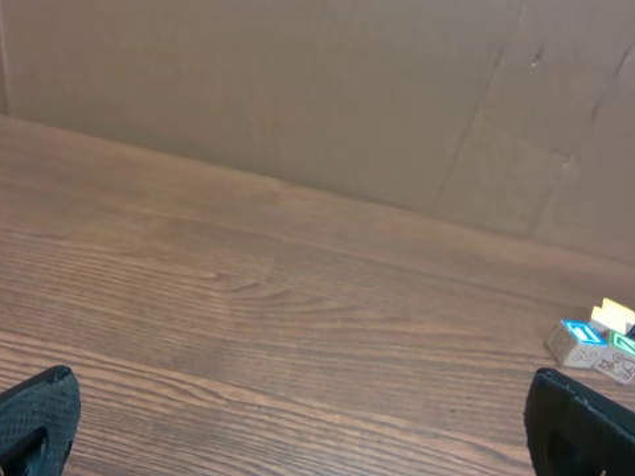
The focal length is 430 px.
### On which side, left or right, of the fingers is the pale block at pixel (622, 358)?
Right

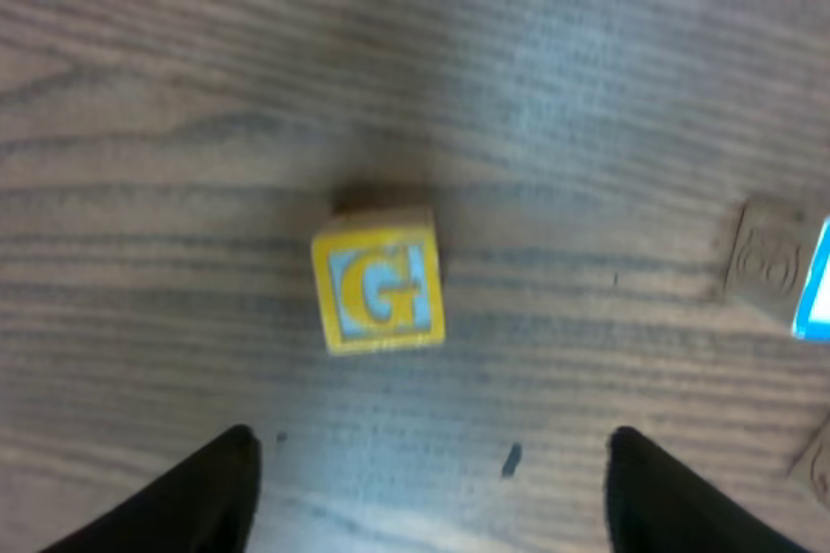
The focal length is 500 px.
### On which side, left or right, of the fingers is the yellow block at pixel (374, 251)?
Left

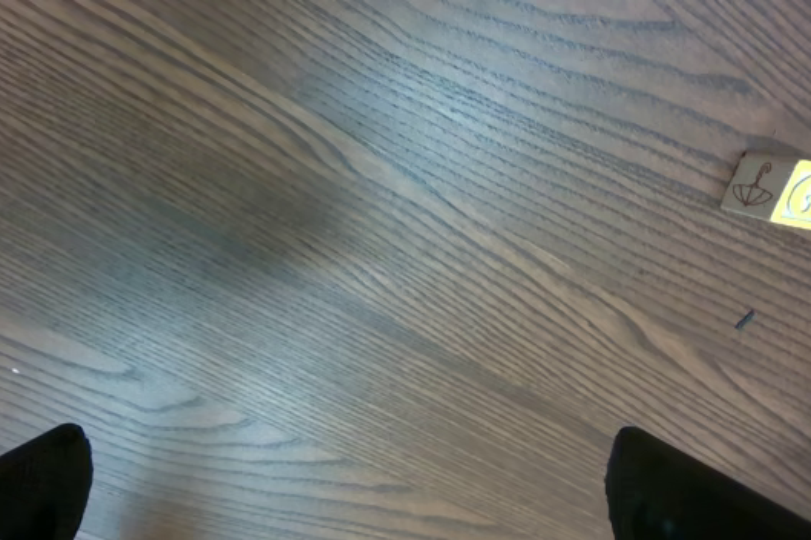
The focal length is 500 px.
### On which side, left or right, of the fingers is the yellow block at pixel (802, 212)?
Right

